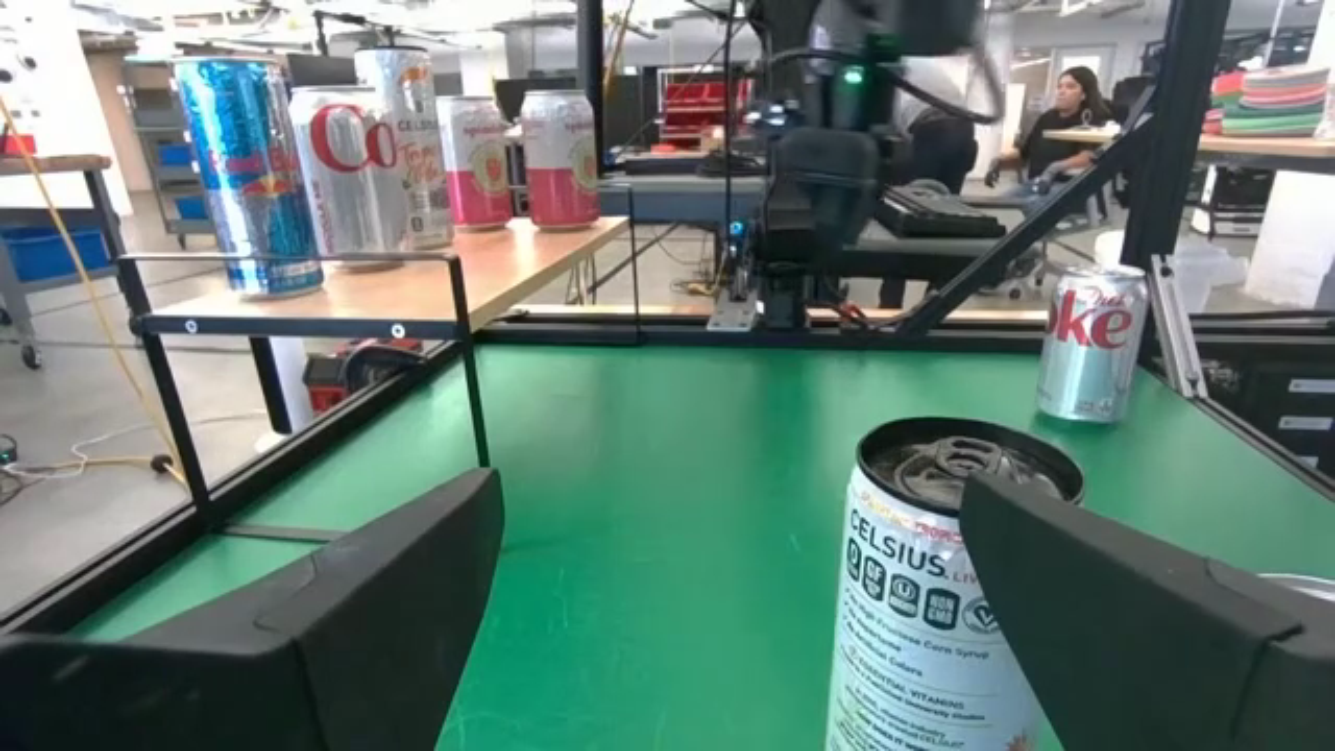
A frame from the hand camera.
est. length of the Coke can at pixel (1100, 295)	12.1 cm
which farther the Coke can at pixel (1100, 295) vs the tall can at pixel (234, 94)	the Coke can
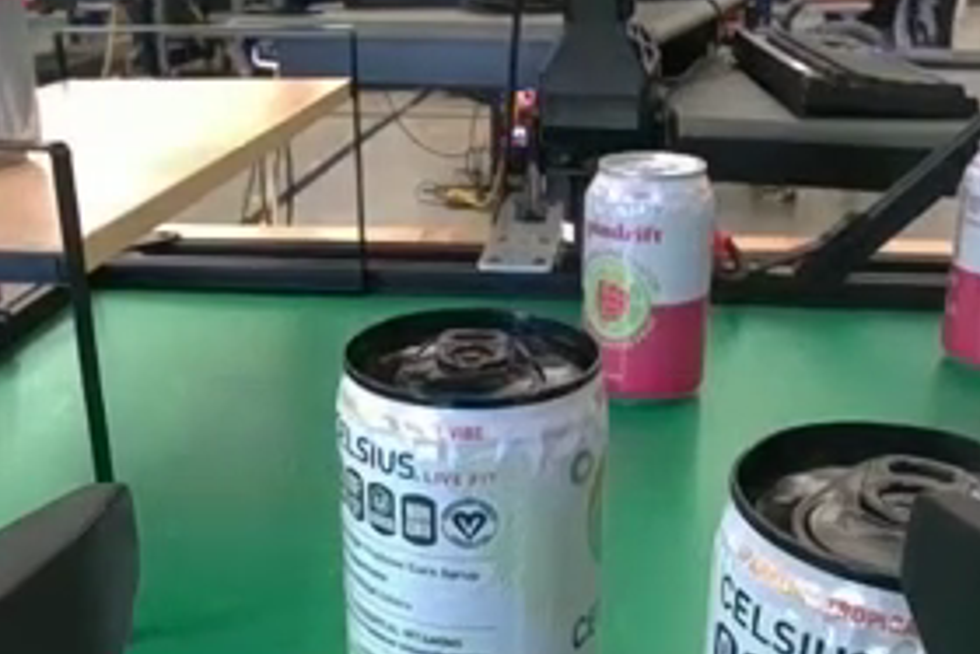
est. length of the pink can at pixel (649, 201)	12.2 cm
